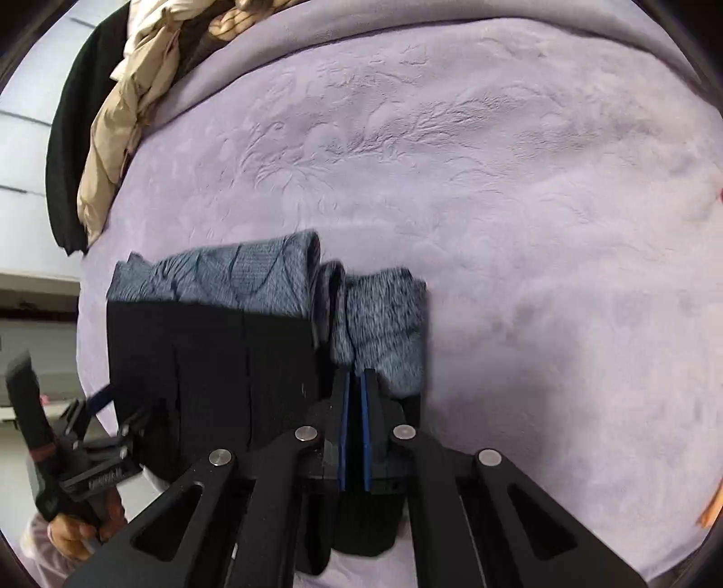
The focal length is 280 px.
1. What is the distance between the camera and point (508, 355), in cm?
About 12.5 cm.
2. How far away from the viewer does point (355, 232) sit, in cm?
About 16.9 cm.
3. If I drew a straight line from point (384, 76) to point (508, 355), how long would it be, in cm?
About 20.7 cm.
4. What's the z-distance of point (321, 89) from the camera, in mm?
About 173 mm.
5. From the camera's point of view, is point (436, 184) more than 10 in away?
No.
